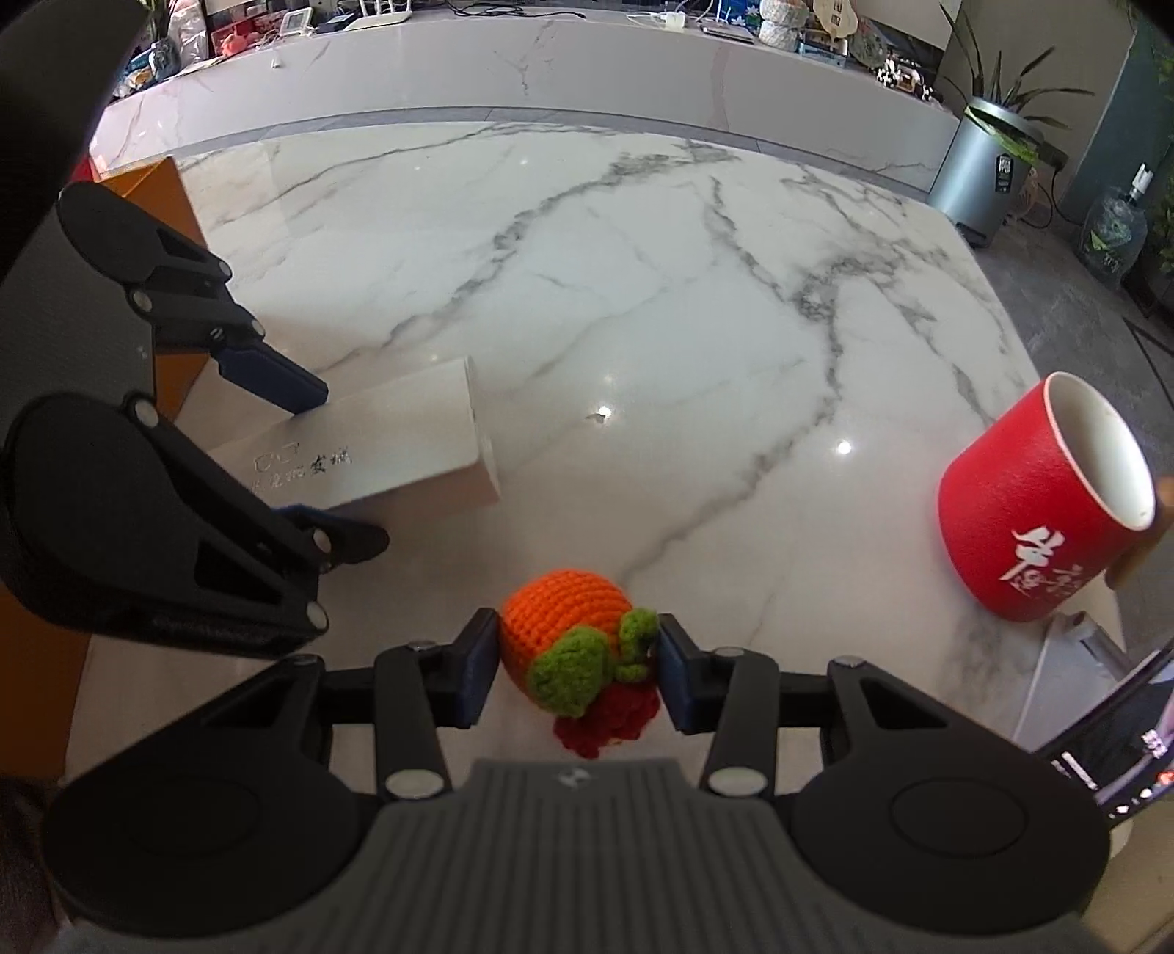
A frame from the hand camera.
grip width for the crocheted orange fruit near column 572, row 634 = 33 millimetres
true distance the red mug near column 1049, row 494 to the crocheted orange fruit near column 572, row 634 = 187 millimetres
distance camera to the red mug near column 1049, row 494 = 153 millimetres
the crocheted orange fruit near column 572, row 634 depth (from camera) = 119 millimetres
